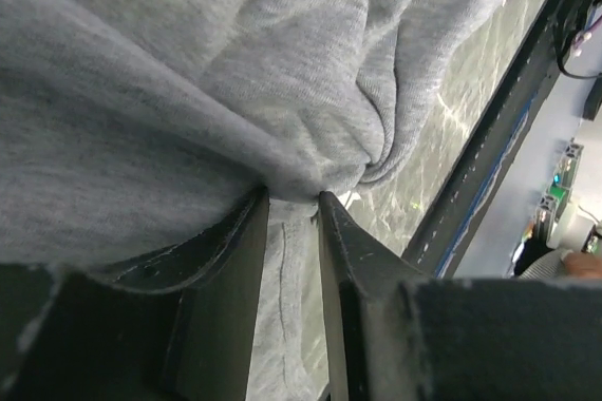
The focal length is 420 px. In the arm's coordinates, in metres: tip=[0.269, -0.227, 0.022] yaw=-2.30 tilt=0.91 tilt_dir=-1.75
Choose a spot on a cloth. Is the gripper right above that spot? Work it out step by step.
Cloth: pixel (181, 52)
Where the gripper would land: (291, 199)
Error right in the image ~ -0.034 m
Error up in the image ~ 0.058 m
Image right, in the arm's axes = (cos(yaw), sin(yaw)) = (cos(-2.30), sin(-2.30)) = (-0.666, -0.746)
Image up, in the arm's axes = (-sin(yaw), cos(yaw)) = (0.746, -0.666)
Move = error right * image right + error up * image up = -0.034 * (-0.666, -0.746) + 0.058 * (0.746, -0.666) = (0.066, -0.013) m
Target = tip + move = (0.269, -0.227) + (0.066, -0.013) = (0.335, -0.240) m
Distance to move = sqrt(0.066**2 + (-0.013)**2) = 0.067 m
Lined up (within 0.02 m)? 0.067 >= 0.02, so no
